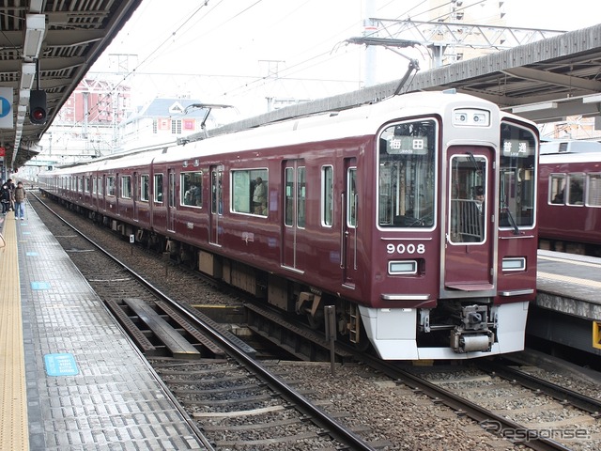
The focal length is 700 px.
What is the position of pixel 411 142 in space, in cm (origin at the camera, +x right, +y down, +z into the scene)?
(118, -88, 743)

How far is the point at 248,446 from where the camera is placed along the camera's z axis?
5.59 meters

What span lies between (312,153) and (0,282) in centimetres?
643

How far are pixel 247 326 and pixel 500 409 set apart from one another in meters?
5.41

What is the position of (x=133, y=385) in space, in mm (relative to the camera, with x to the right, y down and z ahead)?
(-1573, 1511, 6586)

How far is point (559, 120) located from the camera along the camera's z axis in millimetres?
16344

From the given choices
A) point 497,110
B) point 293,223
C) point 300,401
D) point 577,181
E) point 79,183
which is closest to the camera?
point 300,401

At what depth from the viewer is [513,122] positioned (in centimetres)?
789

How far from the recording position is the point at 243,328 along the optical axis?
11258 millimetres

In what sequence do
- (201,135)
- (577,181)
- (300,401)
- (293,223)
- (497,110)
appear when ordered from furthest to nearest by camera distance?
(201,135) > (577,181) > (293,223) > (497,110) > (300,401)

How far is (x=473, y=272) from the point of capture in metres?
7.66

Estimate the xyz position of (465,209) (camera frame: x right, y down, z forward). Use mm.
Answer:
(1813, -181, 7676)

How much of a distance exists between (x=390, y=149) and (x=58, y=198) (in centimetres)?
5350

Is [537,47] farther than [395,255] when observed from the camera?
Yes

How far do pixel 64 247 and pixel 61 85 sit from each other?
7.30 meters

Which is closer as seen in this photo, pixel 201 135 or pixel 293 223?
pixel 293 223

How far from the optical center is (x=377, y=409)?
654cm

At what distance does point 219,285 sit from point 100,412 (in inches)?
328

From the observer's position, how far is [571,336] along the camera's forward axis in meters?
8.22

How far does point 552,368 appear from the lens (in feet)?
26.7

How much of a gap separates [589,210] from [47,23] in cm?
1220

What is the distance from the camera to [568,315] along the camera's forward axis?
8195 millimetres

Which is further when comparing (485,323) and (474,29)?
(474,29)
